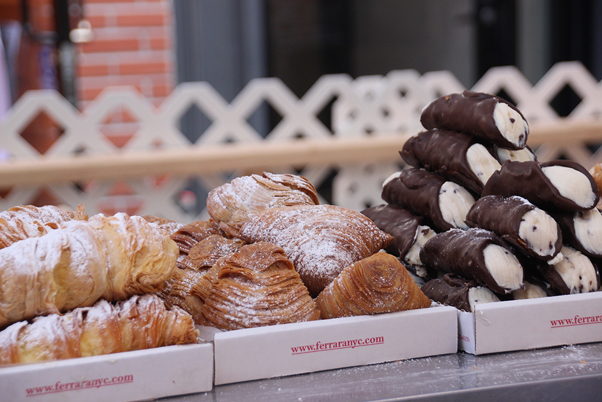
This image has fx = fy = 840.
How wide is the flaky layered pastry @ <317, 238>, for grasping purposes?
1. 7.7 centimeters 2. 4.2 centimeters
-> 1.
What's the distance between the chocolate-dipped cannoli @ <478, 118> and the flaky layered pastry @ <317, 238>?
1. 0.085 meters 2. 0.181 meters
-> 2.
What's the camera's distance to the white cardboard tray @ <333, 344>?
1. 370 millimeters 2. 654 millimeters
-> 2.
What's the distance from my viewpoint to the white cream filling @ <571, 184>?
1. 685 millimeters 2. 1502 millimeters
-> 1.
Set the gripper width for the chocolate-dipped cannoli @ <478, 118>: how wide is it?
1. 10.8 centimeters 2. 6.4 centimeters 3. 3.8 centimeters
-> 3.
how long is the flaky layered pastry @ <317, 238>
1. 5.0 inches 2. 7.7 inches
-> 1.
